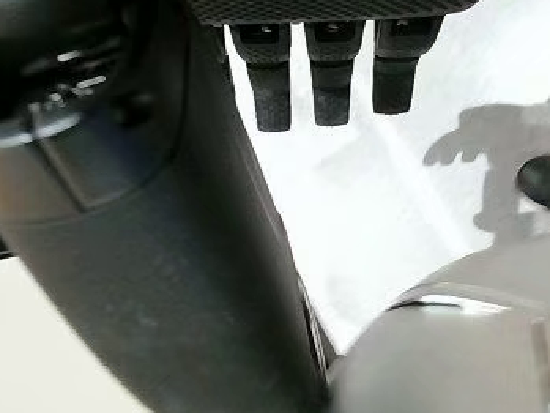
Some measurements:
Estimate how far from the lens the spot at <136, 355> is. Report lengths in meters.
It's 0.071 meters away.
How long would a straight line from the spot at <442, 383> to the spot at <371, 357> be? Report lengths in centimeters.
I get 2.0 centimeters.
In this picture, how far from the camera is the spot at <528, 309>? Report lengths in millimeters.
Approximately 139 millimeters.
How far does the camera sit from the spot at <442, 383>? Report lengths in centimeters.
10.8 centimeters from the camera.
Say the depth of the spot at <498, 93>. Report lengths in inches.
Close to 23.4 inches.
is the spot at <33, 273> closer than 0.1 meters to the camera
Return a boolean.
true
